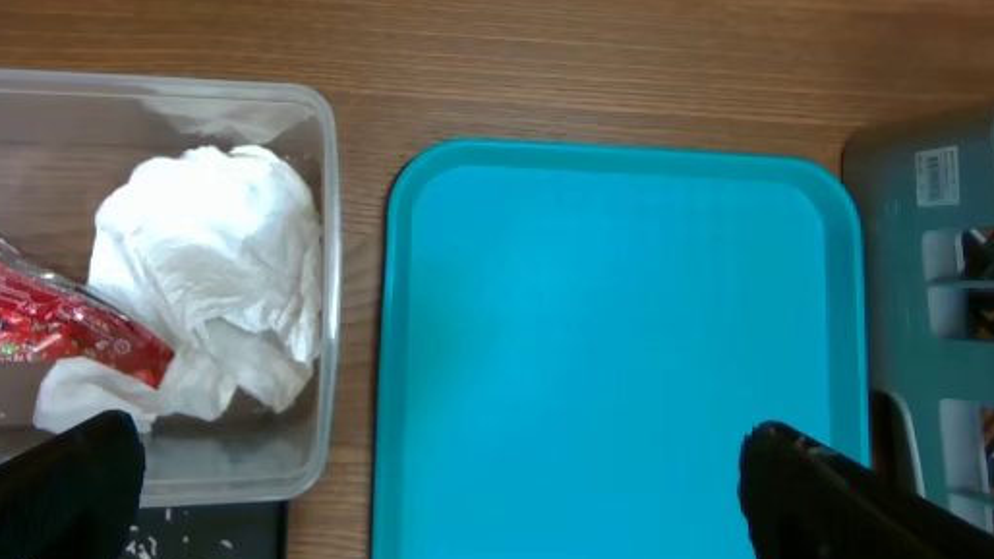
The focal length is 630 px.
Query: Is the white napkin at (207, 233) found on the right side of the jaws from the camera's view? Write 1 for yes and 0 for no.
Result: 0
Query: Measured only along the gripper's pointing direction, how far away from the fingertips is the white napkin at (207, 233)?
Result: 23.8 cm
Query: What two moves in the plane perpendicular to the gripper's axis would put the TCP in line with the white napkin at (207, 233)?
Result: 13.1 cm left, 8.4 cm down
